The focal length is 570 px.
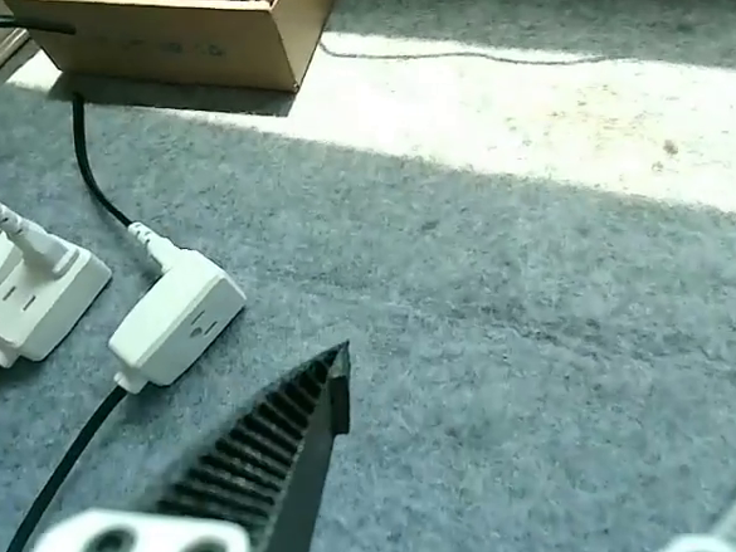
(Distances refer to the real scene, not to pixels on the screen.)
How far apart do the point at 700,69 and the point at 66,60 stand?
328 mm

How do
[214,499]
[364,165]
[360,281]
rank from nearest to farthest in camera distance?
[214,499], [360,281], [364,165]

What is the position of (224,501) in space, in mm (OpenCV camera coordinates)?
(-21, 33, 84)

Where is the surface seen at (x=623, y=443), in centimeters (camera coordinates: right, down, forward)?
(8.6, 5.6, 19.0)

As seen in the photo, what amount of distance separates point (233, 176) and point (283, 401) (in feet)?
0.615

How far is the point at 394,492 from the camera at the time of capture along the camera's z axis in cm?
19.3

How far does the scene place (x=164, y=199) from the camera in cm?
27.1

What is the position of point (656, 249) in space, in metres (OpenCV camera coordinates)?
(0.113, -0.010, 0.223)

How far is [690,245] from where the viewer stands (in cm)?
22.2

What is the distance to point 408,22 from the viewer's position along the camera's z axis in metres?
0.312

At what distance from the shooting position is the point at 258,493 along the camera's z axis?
0.086 m

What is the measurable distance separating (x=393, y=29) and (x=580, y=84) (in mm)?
105

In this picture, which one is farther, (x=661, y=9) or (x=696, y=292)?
(x=661, y=9)

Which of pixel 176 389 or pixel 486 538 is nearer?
pixel 486 538

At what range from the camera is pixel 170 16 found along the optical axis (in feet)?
0.886

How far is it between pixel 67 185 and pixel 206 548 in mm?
259

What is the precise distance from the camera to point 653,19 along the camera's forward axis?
11.31 inches

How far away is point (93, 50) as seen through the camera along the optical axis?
0.303m

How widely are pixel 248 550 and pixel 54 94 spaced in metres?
0.323

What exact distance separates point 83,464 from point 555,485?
0.554 ft

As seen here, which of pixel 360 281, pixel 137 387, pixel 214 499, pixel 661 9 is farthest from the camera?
pixel 661 9

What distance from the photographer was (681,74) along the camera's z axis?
0.267 meters

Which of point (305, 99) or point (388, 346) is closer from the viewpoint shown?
point (388, 346)
